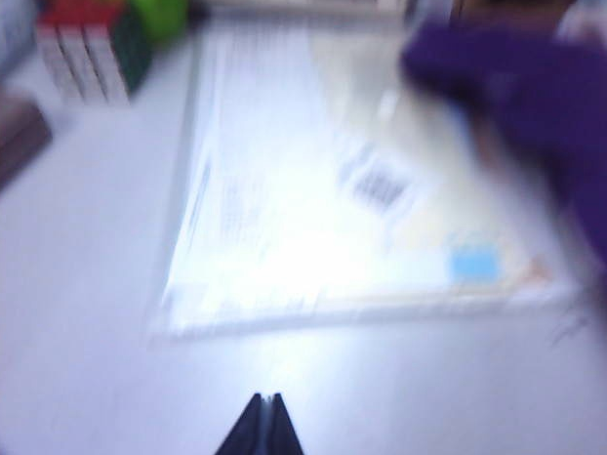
[INFO] depth reading for the point at (308, 386): 205 millimeters
[INFO] camera-to-point at (398, 134) distance: 310 millimeters
[INFO] the point at (182, 80)/the point at (137, 355) closer to camera: the point at (137, 355)
[INFO] camera-to-point at (338, 85) distance: 349 millimeters
[INFO] Euclidean the point at (338, 85)–the point at (398, 134): 72 millimeters
[INFO] depth at the point at (323, 324): 224 millimeters
